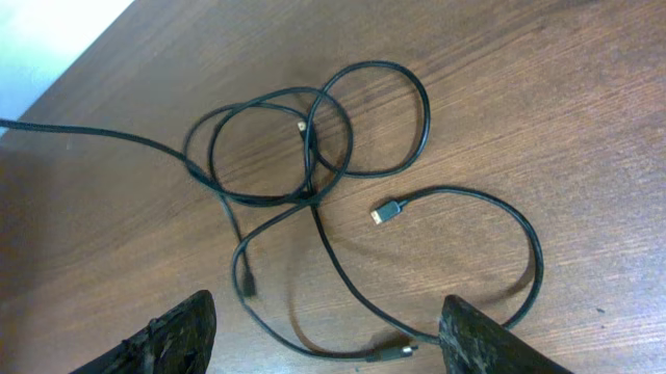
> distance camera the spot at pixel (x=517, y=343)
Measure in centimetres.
About 6.6 centimetres from the camera.
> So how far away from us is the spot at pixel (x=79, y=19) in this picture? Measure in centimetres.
Estimated at 61.3 centimetres.
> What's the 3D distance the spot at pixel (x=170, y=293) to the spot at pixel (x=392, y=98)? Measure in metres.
About 0.392 metres.
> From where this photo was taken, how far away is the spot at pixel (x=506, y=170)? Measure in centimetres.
Depth: 27.7 centimetres.
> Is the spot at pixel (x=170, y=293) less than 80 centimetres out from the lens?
yep
